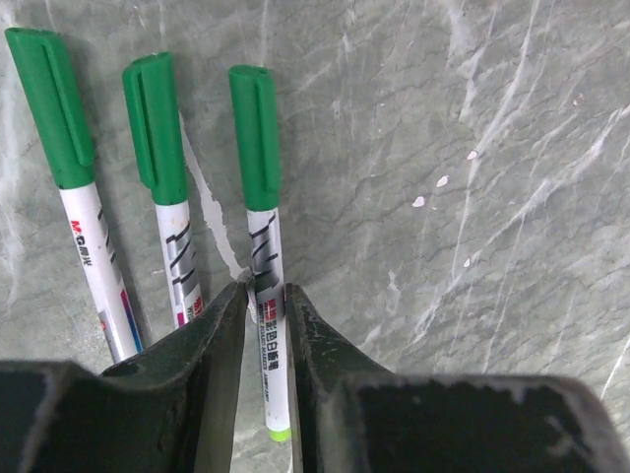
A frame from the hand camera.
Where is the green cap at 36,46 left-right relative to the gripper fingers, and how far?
left by 5.6 cm

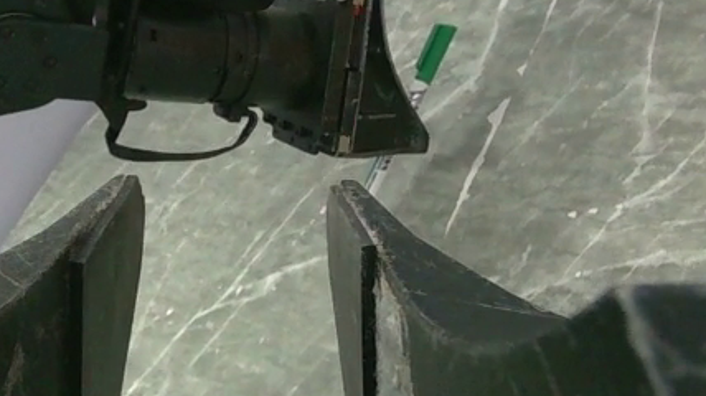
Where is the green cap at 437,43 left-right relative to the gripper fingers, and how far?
right by 12.4 cm

